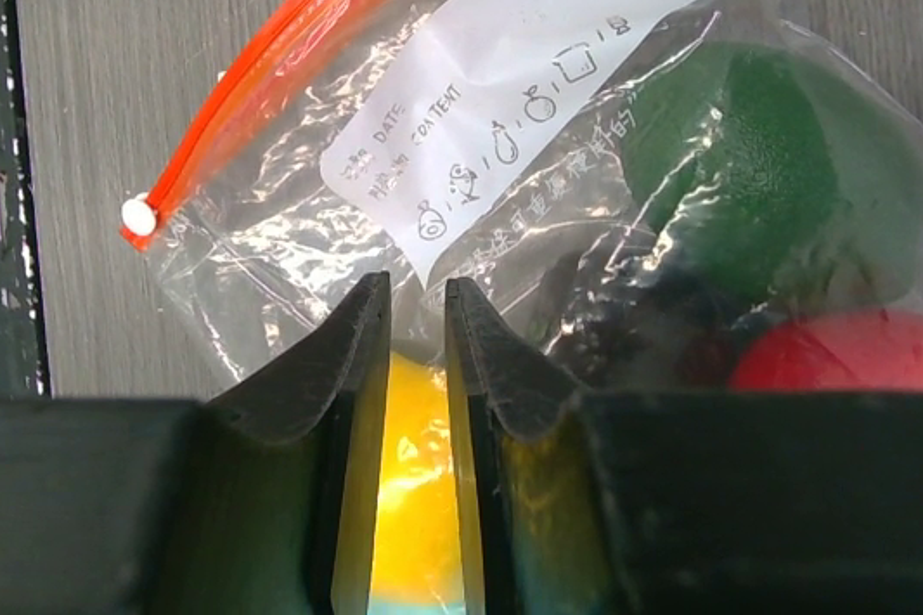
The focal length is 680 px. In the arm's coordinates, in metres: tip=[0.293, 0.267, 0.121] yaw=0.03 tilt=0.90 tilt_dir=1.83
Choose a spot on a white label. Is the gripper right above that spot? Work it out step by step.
White label: at (501, 66)
Spot straight below the gripper: (474, 265)
Offset right in the picture: about 0.011 m
Offset up in the picture: about 0.058 m
Picture right, in the arm's axes = (cos(yaw), sin(yaw)) = (cos(0.03), sin(0.03)) = (1.000, 0.030)
Picture up, in the arm's axes = (-sin(yaw), cos(yaw)) = (-0.030, 1.000)
Move = offset right * picture right + offset up * picture up = 0.011 * (1.000, 0.030) + 0.058 * (-0.030, 1.000) = (0.009, 0.058) m
Goal = tip + move = (0.293, 0.267) + (0.009, 0.058) = (0.302, 0.325) m
Distance to move = sqrt(0.009^2 + 0.058^2) = 0.059 m
Lined up (within 0.02 m)? 0.059 >= 0.02, so no
